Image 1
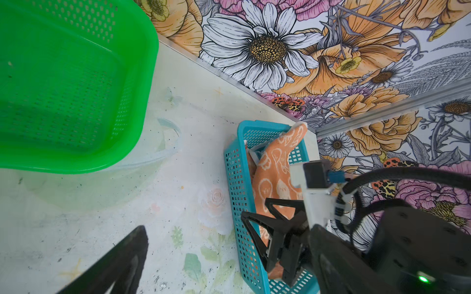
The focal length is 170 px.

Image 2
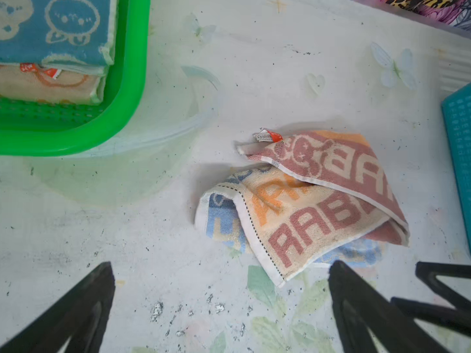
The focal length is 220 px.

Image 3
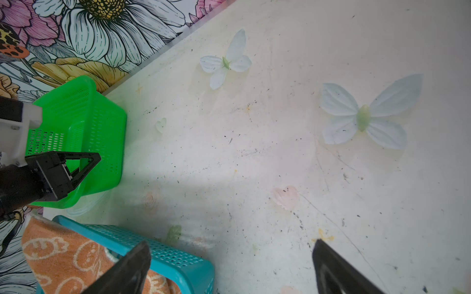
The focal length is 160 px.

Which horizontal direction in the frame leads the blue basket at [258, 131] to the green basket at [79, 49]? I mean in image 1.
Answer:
Left
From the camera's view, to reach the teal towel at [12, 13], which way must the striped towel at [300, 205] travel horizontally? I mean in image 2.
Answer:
Left
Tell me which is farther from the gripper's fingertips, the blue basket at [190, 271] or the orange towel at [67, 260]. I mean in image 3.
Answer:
The orange towel
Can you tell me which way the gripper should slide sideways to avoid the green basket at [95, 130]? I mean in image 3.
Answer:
Right
